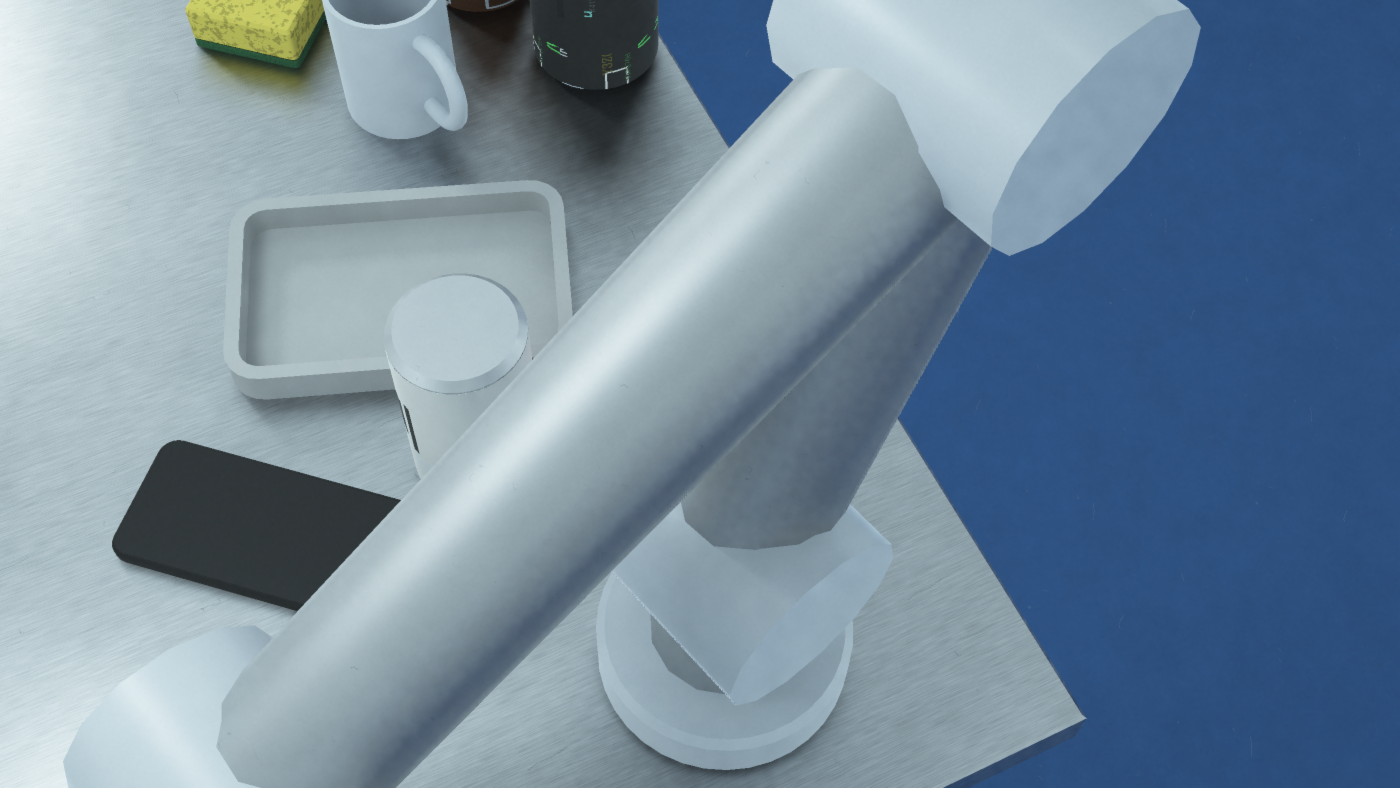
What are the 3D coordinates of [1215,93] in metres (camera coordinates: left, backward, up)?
(-0.704, -2.231, 0.410)

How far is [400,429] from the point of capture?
0.86 metres

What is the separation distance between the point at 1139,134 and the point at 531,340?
0.43 meters

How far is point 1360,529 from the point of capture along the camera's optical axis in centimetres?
189.0

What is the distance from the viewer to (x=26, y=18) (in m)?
1.00

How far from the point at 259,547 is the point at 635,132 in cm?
33.2

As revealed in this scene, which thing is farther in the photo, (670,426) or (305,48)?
(305,48)

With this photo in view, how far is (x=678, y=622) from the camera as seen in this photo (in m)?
0.67

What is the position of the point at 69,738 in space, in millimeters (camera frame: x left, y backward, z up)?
(297, -769, -162)

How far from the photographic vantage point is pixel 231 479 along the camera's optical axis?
83.3cm

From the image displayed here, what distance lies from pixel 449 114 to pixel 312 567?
27.8cm

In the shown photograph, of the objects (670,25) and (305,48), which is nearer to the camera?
(305,48)

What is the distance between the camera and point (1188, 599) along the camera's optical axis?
183.9 centimetres

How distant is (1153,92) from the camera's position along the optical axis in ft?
1.69

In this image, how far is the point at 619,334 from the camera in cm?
53.2

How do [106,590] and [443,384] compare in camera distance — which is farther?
[106,590]

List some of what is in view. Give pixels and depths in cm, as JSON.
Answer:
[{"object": "can", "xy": [452, 357], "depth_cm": 74.0}, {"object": "phone", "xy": [244, 524], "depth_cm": 82.0}]

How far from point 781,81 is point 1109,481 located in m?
0.71
